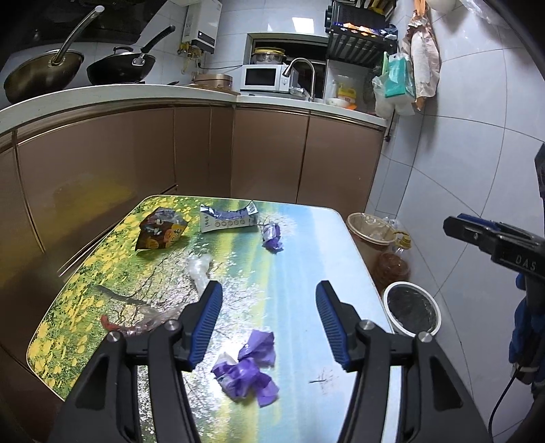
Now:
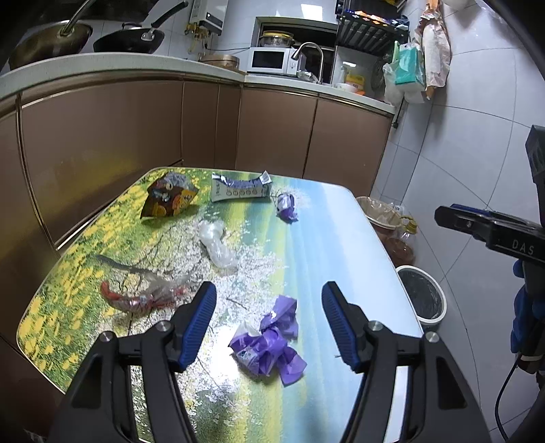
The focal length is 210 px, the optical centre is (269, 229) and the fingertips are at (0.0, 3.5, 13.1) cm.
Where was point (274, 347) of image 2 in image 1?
[246, 375]
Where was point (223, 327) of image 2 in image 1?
[208, 355]
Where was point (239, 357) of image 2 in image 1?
[219, 382]
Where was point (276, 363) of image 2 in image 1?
[251, 387]
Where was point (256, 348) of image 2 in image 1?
[232, 375]
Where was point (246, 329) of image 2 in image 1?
[225, 358]
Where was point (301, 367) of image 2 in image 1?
[275, 391]
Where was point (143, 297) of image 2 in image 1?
[138, 327]
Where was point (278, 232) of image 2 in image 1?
[263, 263]
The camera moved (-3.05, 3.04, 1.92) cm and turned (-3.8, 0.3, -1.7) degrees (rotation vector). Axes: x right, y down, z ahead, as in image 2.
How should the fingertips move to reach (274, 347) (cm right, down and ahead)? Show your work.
Match in image 1: (246, 375)
Lens distortion: too large to triangulate
Depth by eye ~ 15.0 cm
Right of the camera ~ 0.4 cm
Down from the camera ~ 9.5 cm
Offset = (right, down, depth) - fingertips = (0.4, 9.5, 15.0) - (0.0, 3.5, 13.1) = (0.4, 6.0, 1.9) cm
Would closing now pinch that exact spot? no
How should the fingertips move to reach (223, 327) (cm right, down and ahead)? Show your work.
Match in image 1: (208, 355)
Lens distortion: too large to triangulate
Depth by eye ~ 20.6 cm
Right of the camera ~ -5.1 cm
Down from the camera ~ 10.7 cm
Offset = (right, down, depth) - fingertips = (-5.1, 10.7, 20.6) - (0.0, 3.5, 13.1) = (-5.1, 7.2, 7.5) cm
Would closing now pinch that exact spot? no
